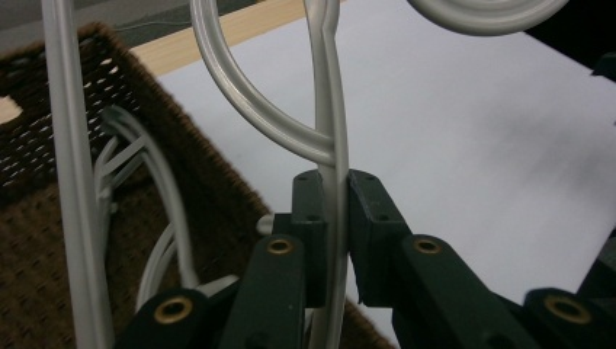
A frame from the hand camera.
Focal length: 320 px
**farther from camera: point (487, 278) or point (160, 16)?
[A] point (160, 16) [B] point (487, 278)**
A

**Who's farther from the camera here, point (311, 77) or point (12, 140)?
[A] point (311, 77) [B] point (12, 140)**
A

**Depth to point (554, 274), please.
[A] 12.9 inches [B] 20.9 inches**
A

